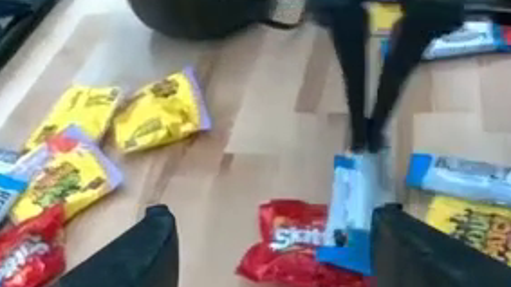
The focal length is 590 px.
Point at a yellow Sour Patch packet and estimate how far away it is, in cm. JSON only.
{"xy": [165, 116], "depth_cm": 45.0}
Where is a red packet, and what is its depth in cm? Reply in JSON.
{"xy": [20, 262], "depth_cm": 37.3}
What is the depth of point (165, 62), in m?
0.535
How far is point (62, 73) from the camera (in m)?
0.564
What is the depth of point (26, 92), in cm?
55.3
